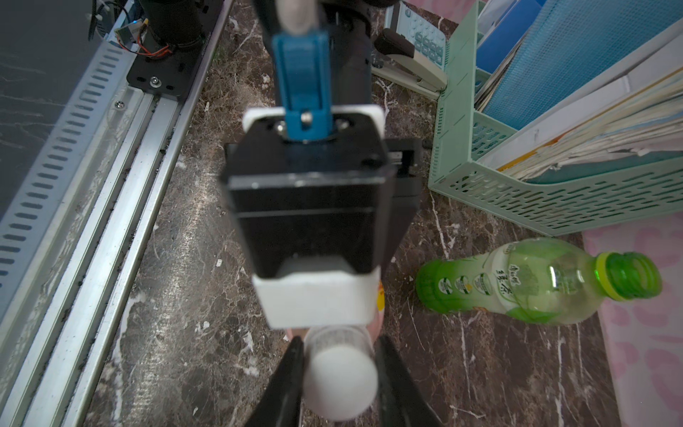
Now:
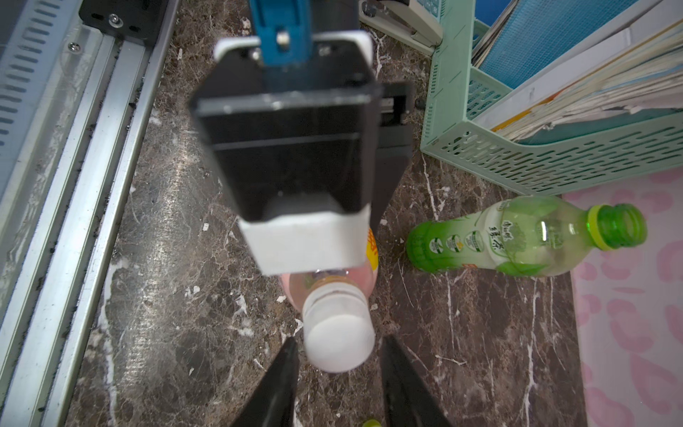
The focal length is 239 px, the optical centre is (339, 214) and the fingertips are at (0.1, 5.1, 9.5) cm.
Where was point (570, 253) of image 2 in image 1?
[584, 300]
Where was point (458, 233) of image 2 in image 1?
[466, 274]
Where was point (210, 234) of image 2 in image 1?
[223, 270]
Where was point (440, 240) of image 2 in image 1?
[449, 280]
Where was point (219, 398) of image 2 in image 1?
out of view
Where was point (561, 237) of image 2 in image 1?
[574, 283]
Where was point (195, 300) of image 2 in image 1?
[204, 336]
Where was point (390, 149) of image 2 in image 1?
[400, 199]
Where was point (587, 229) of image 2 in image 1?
[596, 277]
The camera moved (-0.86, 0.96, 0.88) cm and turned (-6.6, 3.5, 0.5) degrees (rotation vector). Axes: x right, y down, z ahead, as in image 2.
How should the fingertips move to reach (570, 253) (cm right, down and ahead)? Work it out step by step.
Same point in image 1: (584, 300)
Lens distortion: small
With the camera's turn undone = (584, 300) rotated by (6.6, -3.5, -0.5) degrees = (549, 264)
Parallax in x = 549 - 570 = -21 px
Pixels from centre = 549 - 339 = 210 px
Depth = (focal length * move right - pixels from centre * move ahead) / parallax = (239 * (-0.86) - 210 * 0.88) / (-21) = (-205.54 - 184.8) / (-21) = -390.34 / (-21) = 18.6 cm
Right of the camera ~ 18.1 cm
Down from the camera ~ 2.8 cm
From the fingertips = (right, down, depth) - fingertips = (18.1, 2.8, 18.6) - (0.1, 5.1, 9.5) = (18.0, -2.3, 9.1) cm
Between the fingers? no
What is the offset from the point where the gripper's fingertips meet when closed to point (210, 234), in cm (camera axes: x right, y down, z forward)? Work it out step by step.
Same point in image 1: (223, 270)
Lens distortion: small, but non-square pixels can throw off triangulation
Estimated depth ~ 27.6 cm
Right of the camera = (x - centre x) * depth / focal length = (210 - 339) * 27.6 / 239 = -14.9 cm
Down from the camera = (y - centre y) * depth / focal length = (234 - 214) * 27.6 / 239 = 2.3 cm
From the fingertips = (right, down, depth) - fingertips = (-14.9, 2.3, 27.6) - (0.1, 5.1, 9.5) = (-15.0, -2.8, 18.1) cm
Between the fingers? no
